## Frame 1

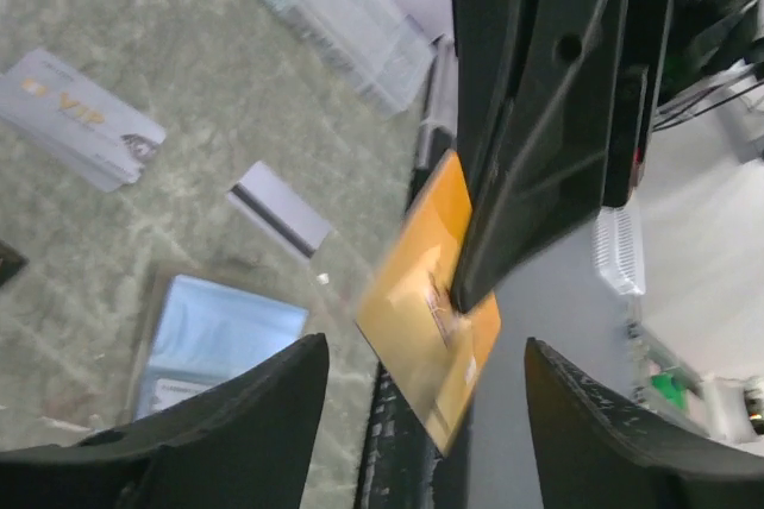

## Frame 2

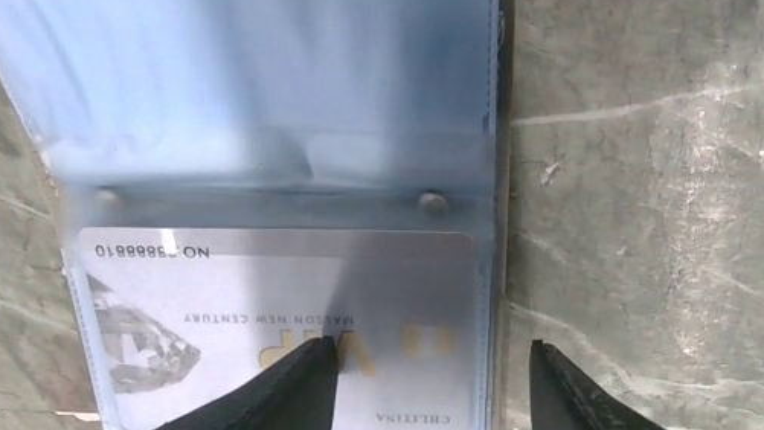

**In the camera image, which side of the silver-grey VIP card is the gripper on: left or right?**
right

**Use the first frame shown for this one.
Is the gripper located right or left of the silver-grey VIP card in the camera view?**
right

